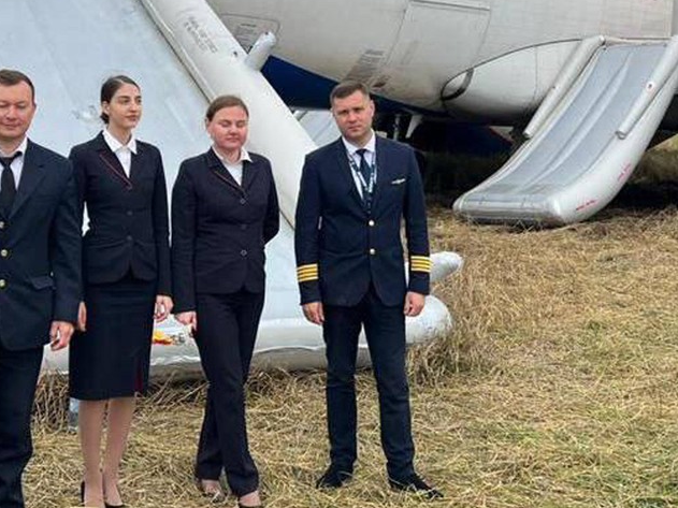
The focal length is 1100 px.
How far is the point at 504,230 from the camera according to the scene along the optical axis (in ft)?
34.4

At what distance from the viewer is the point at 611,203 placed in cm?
1360

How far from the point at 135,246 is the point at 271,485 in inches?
41.3

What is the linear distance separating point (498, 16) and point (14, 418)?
9.15 meters

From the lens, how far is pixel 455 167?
1739 centimetres

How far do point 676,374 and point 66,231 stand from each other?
3.28 metres

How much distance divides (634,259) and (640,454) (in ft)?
16.3

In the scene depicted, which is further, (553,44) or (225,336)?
(553,44)

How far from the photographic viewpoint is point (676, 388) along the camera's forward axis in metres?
5.26

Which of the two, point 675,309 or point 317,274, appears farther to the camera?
point 675,309

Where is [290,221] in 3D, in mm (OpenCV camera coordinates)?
(-266, -176, 6036)

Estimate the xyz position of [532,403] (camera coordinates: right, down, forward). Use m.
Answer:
(0.86, 0.67, 5.00)

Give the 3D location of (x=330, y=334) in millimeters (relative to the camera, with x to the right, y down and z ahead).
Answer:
(-32, 284, 3905)

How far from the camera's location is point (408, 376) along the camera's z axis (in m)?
5.27

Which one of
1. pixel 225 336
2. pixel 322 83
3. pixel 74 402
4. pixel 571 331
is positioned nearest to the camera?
pixel 225 336

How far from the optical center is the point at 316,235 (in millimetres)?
3877

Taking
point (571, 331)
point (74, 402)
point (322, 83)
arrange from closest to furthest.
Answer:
point (74, 402), point (571, 331), point (322, 83)

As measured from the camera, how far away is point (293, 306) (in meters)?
5.21

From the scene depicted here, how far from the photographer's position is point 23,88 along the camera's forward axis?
3.24m

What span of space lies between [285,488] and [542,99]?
9.29 m

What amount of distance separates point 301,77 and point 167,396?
595 cm

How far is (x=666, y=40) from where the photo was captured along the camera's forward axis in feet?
43.6

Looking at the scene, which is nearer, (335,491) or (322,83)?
(335,491)
